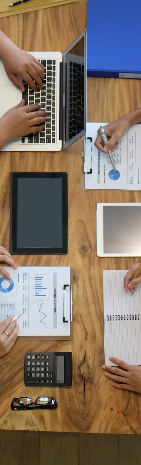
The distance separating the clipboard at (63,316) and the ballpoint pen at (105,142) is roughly two feet.
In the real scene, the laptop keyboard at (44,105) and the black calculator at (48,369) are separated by three feet, point to point.
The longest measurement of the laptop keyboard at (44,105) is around one foot.
